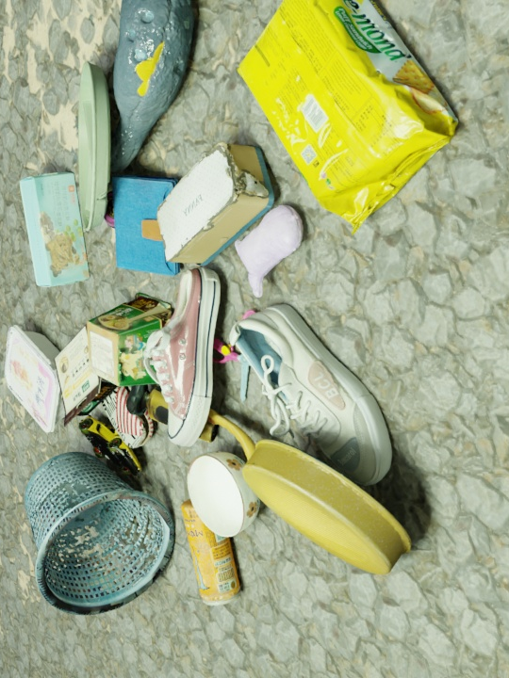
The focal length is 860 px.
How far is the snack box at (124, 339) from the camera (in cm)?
123.8
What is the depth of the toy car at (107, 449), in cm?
139.4
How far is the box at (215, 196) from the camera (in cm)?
106.0
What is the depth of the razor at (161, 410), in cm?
123.4
